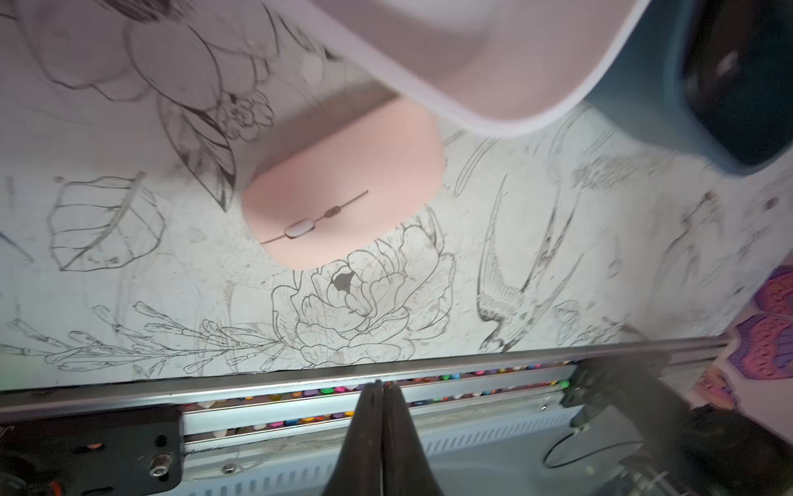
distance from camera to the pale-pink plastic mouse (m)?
0.135 metres

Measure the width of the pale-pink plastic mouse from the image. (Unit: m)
0.054 metres

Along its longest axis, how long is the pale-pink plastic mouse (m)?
0.108 metres

